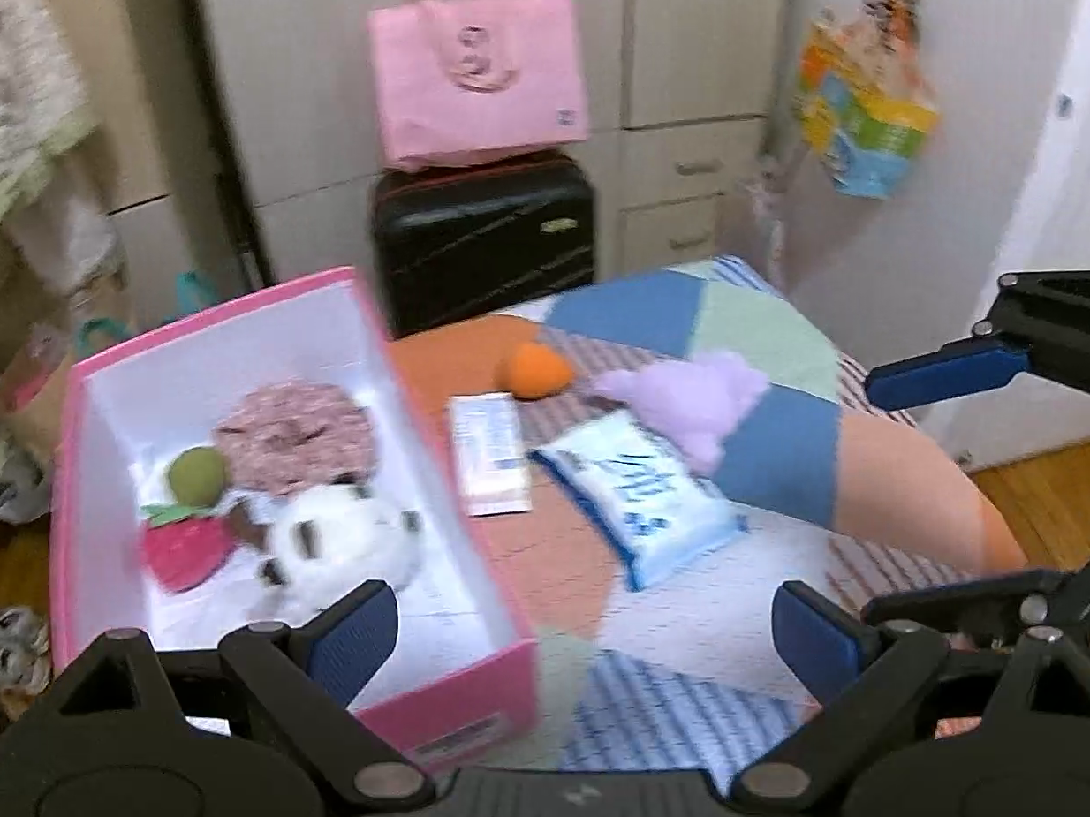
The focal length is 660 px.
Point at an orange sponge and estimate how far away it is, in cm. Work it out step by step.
Pixel: (533, 370)
Edge pixels: (506, 354), (560, 391)
Span in pixels = sqrt((560 - 506)**2 + (391 - 354)**2) = 65 px
Physical span ~ 4.6 cm
Distance from the camera = focal length * physical span / span in pixels = 660 * 4.6 / 65 = 46.7 cm
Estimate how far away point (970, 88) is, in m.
0.74
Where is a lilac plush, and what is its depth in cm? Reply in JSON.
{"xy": [695, 403], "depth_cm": 41.7}
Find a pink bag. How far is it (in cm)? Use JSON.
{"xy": [480, 79], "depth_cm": 87.4}
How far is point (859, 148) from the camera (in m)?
0.88
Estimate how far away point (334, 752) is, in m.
0.06
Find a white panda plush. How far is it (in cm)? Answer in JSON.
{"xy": [337, 538], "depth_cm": 30.8}
